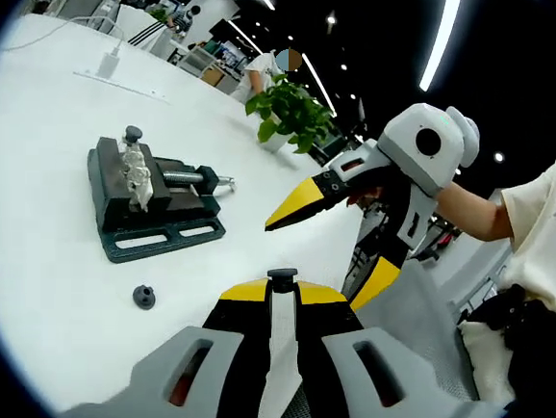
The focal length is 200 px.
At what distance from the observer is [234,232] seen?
269 mm

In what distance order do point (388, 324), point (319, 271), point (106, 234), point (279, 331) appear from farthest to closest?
point (319, 271), point (388, 324), point (279, 331), point (106, 234)

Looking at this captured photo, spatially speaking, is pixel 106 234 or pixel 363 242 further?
pixel 363 242

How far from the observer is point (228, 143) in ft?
1.693

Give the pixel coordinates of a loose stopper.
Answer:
(143, 297)

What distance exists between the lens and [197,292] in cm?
16.3

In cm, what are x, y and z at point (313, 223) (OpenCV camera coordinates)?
(9.2, 3.9, 52.7)

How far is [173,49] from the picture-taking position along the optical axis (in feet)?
7.552

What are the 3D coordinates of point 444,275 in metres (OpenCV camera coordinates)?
(1.408, 0.602, 1.229)

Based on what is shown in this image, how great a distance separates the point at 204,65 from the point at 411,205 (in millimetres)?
3502

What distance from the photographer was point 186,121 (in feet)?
1.351

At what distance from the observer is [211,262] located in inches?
7.94

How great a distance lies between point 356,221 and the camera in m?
1.087

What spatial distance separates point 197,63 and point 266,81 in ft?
6.334

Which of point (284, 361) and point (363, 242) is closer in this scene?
point (284, 361)

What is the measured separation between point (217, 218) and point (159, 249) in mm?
113

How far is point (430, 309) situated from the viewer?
207mm

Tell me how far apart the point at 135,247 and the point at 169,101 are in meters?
0.448
